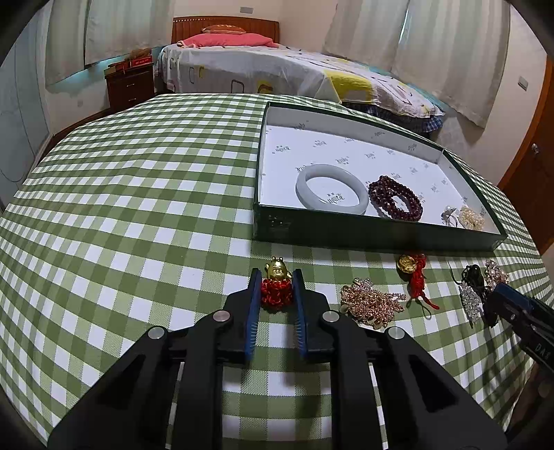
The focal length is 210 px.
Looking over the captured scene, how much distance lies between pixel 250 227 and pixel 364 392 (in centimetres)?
13.2

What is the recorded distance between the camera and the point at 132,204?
156 mm

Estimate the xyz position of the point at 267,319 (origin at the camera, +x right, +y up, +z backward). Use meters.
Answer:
(-0.006, -0.056, -0.115)

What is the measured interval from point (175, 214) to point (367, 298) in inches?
6.07

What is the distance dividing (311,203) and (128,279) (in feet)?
0.50

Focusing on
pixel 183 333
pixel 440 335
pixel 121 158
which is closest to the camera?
pixel 183 333

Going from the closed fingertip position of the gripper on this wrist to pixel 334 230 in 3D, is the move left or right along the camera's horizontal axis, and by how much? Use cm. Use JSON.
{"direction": "right", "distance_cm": 3.9}

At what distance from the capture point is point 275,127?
27.6 cm

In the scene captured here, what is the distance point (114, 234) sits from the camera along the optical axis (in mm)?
133

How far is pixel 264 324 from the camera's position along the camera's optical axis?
113 mm

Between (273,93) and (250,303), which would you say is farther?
(273,93)

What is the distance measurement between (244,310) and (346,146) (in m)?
0.26

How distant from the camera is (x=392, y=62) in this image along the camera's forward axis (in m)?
1.24

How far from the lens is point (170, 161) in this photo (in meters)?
0.20

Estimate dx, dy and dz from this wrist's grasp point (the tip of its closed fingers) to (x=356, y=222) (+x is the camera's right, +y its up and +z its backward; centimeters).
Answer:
(5.2, 3.5, -0.2)

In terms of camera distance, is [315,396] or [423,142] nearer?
[315,396]

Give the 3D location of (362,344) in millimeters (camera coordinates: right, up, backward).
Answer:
(29, -42, -61)

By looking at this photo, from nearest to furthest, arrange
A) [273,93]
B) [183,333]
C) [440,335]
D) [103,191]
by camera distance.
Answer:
1. [183,333]
2. [440,335]
3. [103,191]
4. [273,93]

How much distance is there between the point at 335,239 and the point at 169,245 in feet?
0.39

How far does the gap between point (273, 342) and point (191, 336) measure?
2.25 inches

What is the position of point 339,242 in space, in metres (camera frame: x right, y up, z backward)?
(0.045, -0.014, -0.152)

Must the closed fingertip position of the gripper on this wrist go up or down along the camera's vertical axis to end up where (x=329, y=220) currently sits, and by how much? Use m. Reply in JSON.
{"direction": "up", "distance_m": 0.037}

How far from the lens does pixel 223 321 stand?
0.239ft

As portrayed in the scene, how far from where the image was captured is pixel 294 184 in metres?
0.20

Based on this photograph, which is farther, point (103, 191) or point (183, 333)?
point (103, 191)

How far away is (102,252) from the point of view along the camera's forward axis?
121mm

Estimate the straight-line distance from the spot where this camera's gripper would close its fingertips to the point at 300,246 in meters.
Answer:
0.03
